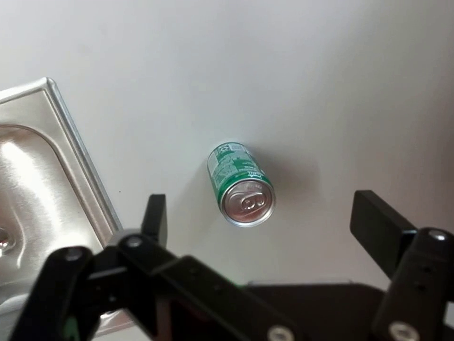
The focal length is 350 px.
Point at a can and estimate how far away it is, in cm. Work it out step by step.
Pixel: (242, 186)
Opposite edges: (215, 192), (265, 175)
Size in the image = sqrt((265 - 215)^2 + (192 - 175)^2) = 53 px
Actual size: about 5.2 cm
Depth = focal length * actual size / size in the image = 350 * 5.2 / 53 = 34.3 cm
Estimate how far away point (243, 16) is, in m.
0.362
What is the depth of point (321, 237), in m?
0.486
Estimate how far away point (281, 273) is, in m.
0.506
